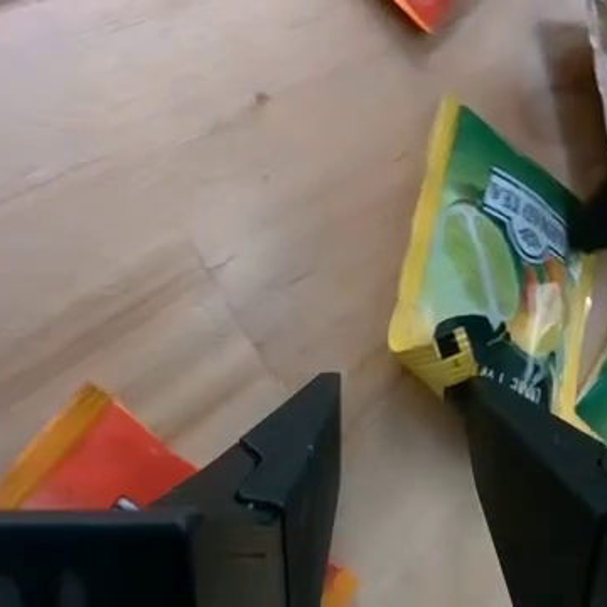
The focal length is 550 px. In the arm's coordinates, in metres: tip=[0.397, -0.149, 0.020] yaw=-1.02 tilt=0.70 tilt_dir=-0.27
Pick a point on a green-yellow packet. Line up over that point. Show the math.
Green-yellow packet: at (493, 285)
Where the gripper would land: (384, 400)
Gap right in the image ≈ 0.027 m
Gap up in the image ≈ 0.027 m
Image right, in the arm's axes = (cos(yaw), sin(yaw)) = (cos(-1.02), sin(-1.02)) = (0.523, -0.852)
Image up, in the arm's axes = (-sin(yaw), cos(yaw)) = (0.852, 0.523)
Move = gap right × image right + gap up × image up = 0.027 × (0.523, -0.852) + 0.027 × (0.852, 0.523) = (0.037, -0.009) m
Target = tip + move = (0.397, -0.149) + (0.037, -0.009) = (0.434, -0.158) m
Distance to move = √(0.037² + (-0.009)²) = 0.038 m
Lined up before the move (within 0.02 m)? 0.038 ≥ 0.02, so no
